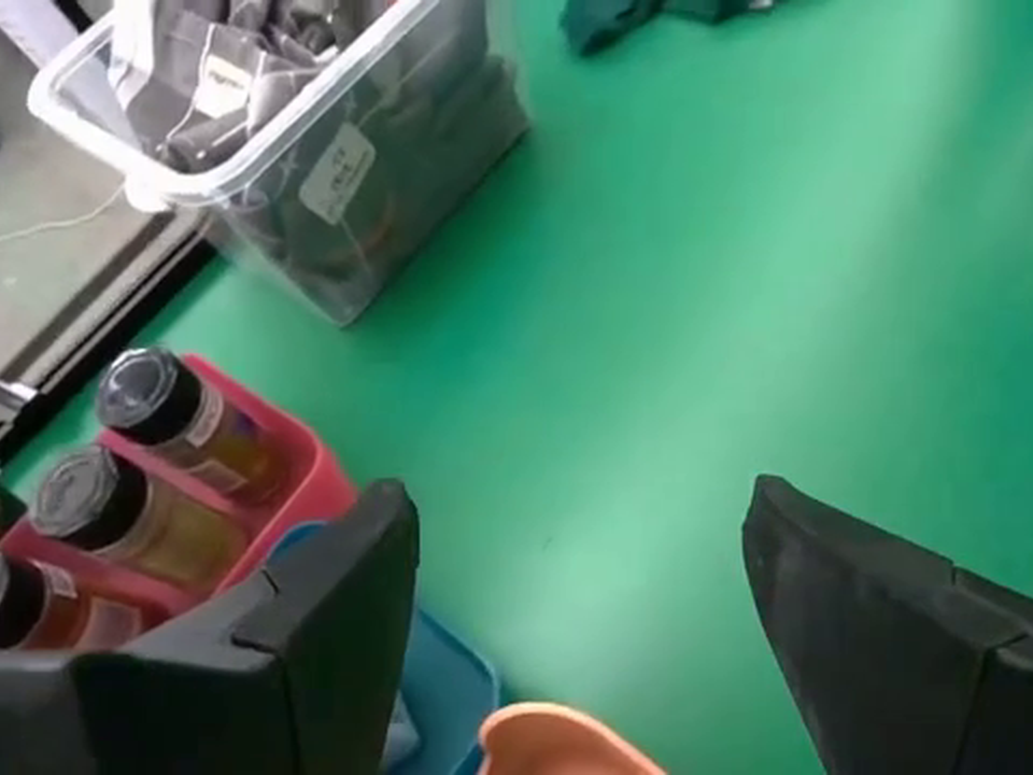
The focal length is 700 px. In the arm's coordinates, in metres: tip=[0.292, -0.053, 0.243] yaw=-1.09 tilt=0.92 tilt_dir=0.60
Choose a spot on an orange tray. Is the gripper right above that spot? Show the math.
Orange tray: at (552, 741)
Spot straight below the gripper: (620, 719)
Offset right in the picture ≈ -0.025 m
Offset up in the picture ≈ -0.014 m
Picture right, in the arm's axes = (cos(yaw), sin(yaw)) = (cos(-1.09), sin(-1.09)) = (0.462, -0.887)
Picture up, in the arm's axes = (-sin(yaw), cos(yaw)) = (0.887, 0.462)
Move = offset right · picture right + offset up · picture up = -0.025 · (0.462, -0.887) + (-0.014) · (0.887, 0.462) = (-0.024, 0.016) m
New position = tip + move = (0.292, -0.053) + (-0.024, 0.016) = (0.268, -0.037) m
Length of the move = √((-0.024)² + 0.016²) = 0.029 m
Lined up (within 0.02 m)? 0.029 ≥ 0.02, so no
